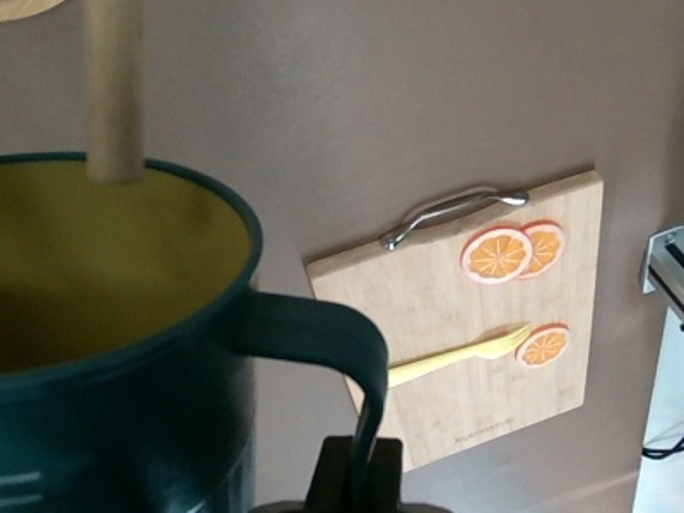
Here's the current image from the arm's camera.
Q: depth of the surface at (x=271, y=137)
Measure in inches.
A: ~16.6 in
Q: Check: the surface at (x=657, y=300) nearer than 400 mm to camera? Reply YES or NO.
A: NO
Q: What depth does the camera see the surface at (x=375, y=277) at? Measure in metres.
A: ~0.503 m
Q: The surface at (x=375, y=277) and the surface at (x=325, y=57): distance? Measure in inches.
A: ~7.0 in
